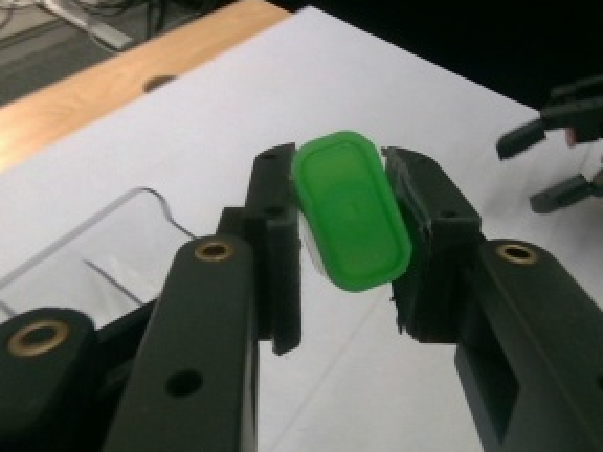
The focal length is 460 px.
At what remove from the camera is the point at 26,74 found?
4.861 feet

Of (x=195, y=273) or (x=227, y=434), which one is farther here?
(x=195, y=273)

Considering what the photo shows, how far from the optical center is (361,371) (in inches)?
11.55

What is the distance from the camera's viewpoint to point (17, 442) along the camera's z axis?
47 mm

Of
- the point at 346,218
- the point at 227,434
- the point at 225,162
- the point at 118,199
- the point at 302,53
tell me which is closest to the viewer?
the point at 227,434

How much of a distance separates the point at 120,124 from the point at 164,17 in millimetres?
1542

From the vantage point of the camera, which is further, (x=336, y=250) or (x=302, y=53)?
(x=302, y=53)

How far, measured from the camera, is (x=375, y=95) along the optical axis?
19.78 inches

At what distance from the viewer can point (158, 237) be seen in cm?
26.1

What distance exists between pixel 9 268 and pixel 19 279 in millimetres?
13

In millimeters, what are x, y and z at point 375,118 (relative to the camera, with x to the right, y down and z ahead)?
(78, -113, 475)

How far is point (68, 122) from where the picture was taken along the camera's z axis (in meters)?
0.441

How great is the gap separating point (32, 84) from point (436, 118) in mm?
1431

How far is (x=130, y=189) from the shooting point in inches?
14.52

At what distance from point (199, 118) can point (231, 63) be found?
104 mm

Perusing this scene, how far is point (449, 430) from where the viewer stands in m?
0.275

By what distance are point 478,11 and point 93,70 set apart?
0.665 metres

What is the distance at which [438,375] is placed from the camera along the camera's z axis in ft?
0.977

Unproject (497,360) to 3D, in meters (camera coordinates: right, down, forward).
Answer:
(0.035, 0.024, 0.079)

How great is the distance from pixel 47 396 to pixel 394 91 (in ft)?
1.676

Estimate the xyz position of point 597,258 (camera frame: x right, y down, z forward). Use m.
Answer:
(0.259, 0.028, 0.389)

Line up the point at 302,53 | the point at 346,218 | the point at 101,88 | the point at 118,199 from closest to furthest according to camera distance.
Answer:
the point at 346,218 → the point at 118,199 → the point at 101,88 → the point at 302,53

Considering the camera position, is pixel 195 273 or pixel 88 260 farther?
pixel 88 260
